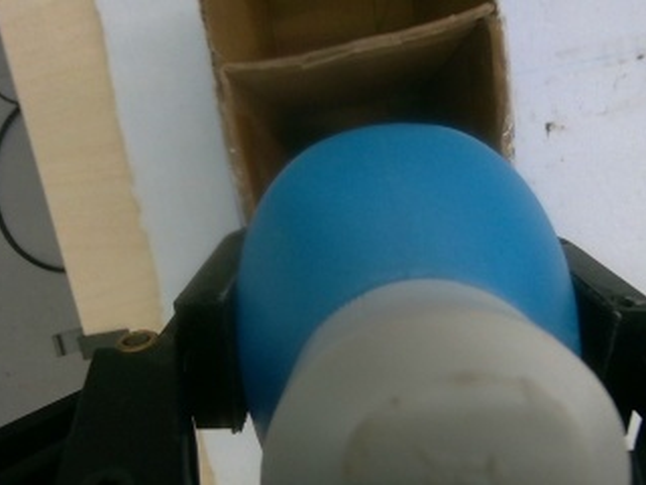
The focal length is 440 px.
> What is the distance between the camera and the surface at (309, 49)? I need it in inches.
12.1 inches
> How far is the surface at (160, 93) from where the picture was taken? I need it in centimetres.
32.7 centimetres
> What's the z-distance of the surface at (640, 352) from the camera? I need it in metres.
0.072 metres
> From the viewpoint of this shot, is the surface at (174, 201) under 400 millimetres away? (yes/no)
yes
